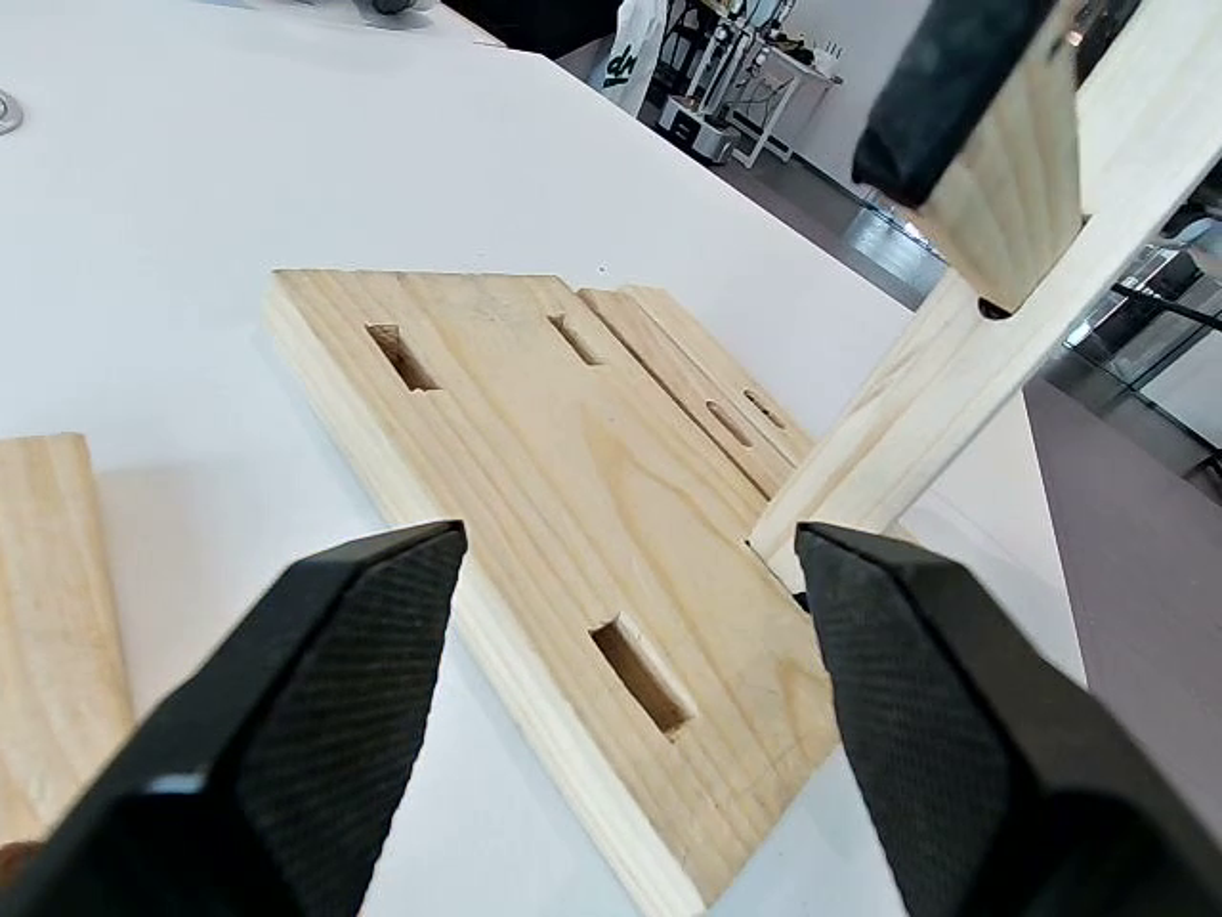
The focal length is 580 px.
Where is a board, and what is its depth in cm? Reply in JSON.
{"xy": [646, 654], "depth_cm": 16.9}
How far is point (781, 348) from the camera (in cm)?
42.6
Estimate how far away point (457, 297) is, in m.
0.24
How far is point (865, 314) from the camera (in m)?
0.57
